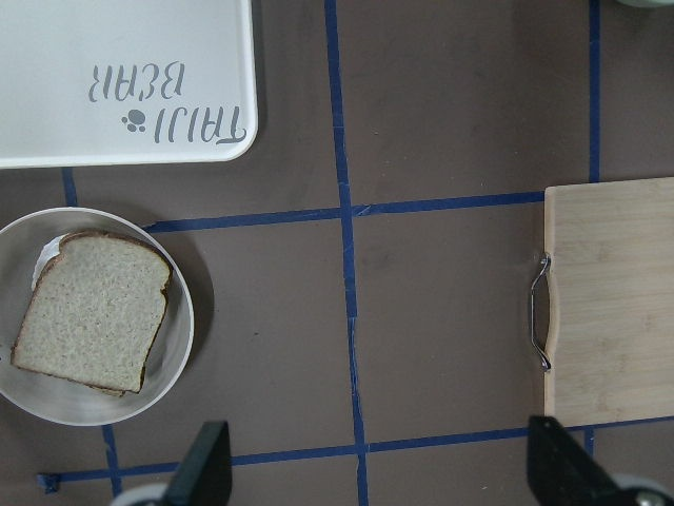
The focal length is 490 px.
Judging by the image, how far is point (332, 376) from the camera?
0.477 metres

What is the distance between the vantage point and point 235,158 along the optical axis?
44.0 cm

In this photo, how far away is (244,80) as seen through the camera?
1.400ft

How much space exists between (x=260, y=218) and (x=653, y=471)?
1.590ft

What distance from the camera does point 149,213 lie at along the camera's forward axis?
44.4 centimetres

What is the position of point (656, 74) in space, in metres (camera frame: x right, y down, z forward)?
(0.292, -0.165, 0.448)

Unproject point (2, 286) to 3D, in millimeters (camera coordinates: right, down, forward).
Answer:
(-309, 30, 448)

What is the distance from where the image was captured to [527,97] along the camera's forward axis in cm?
44.6

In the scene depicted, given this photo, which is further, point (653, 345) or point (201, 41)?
point (653, 345)

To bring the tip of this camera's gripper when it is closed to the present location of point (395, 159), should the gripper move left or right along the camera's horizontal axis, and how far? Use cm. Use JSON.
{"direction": "right", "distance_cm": 4.0}

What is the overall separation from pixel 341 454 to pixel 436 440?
0.097 meters

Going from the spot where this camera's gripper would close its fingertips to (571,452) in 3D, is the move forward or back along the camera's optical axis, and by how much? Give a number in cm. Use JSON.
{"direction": "back", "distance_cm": 3.9}

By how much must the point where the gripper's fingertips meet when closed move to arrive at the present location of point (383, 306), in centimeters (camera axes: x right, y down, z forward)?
(3.1, -0.7, 30.9)

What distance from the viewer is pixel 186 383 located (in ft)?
1.546

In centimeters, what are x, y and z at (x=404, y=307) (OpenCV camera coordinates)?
(6.3, 5.2, 47.0)

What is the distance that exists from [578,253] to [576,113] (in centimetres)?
12.9

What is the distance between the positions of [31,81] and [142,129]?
0.100 meters

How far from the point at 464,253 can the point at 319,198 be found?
147 mm

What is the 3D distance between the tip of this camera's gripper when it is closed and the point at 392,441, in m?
0.358

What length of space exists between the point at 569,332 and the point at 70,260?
0.449 metres

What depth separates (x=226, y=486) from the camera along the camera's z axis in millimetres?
142

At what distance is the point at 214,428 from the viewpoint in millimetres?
140

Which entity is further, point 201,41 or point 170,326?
point 170,326

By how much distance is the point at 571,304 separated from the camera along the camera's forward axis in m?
0.461

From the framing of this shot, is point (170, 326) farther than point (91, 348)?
Yes
